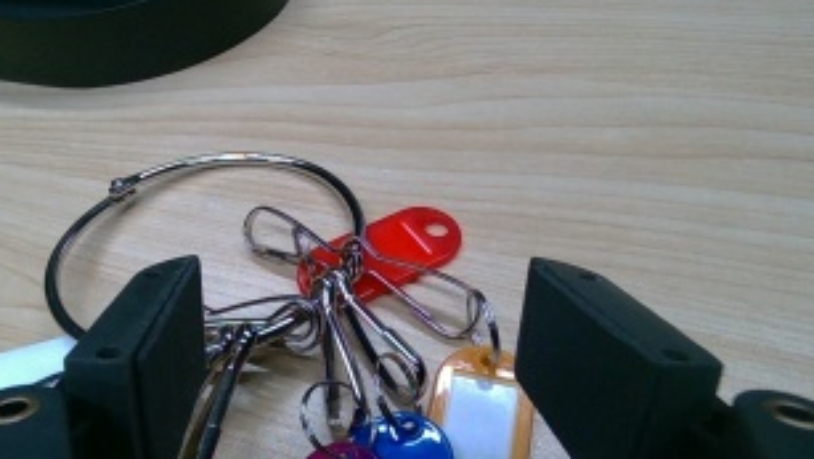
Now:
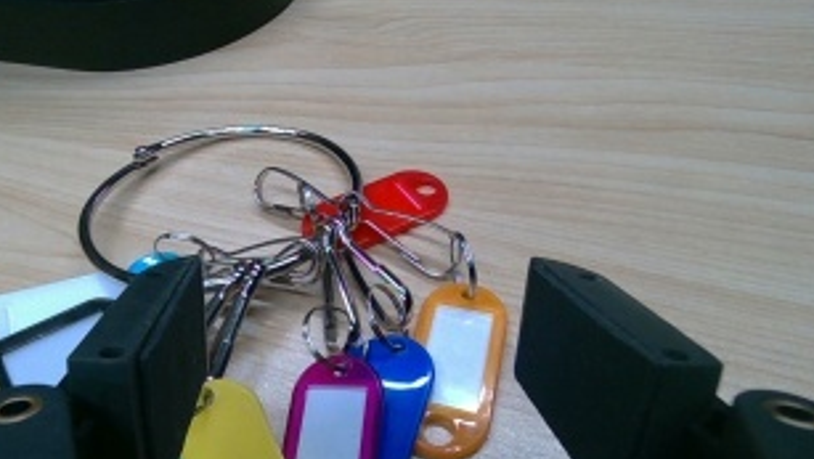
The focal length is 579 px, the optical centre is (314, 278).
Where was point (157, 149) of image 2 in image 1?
[136, 182]
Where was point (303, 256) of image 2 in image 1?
[299, 317]
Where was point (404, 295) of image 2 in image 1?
[417, 366]
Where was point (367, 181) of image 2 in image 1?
[370, 220]
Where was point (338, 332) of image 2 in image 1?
[341, 406]
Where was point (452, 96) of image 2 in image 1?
[461, 118]
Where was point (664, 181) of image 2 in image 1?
[703, 219]
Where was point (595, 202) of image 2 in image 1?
[626, 244]
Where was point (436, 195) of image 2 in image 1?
[448, 236]
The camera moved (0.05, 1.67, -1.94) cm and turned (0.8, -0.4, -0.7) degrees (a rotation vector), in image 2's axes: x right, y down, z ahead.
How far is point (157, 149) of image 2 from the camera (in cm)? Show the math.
In image 1: (136, 182)
Lens distortion: small
Corrected for the turn = (136, 182) rotated by (-0.8, 0.4, 0.7) degrees = (142, 188)
Disparity in y = 188 − 149 = 39 px
Pixels from centre = 188 − 278 = -90 px
Depth = (focal length × move down − pixels from centre × move ahead) ÷ disparity = (579 × 1.67 − (-90) × (-1.94)) ÷ 39 = (966.93 − 174.6) ÷ 39 = 792.33 ÷ 39 = 20.3 cm
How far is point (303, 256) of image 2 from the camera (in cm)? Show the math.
In image 1: (299, 317)
Lens distortion: small
Corrected for the turn = (299, 317) rotated by (-0.8, 0.4, 0.7) degrees = (303, 325)
Disparity in y = 325 − 256 = 69 px
Pixels from centre = 325 − 278 = 47 px
Depth = (focal length × move down − pixels from centre × move ahead) ÷ disparity = (579 × 1.67 − 47 × (-1.94)) ÷ 69 = (966.93 − (-91.18)) ÷ 69 = 1058.11 ÷ 69 = 15.3 cm
